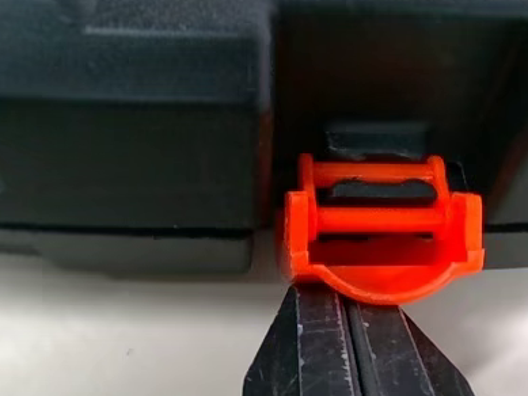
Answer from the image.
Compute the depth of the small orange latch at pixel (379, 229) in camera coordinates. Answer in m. 0.077 meters
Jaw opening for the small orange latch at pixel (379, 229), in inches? 1.1 inches
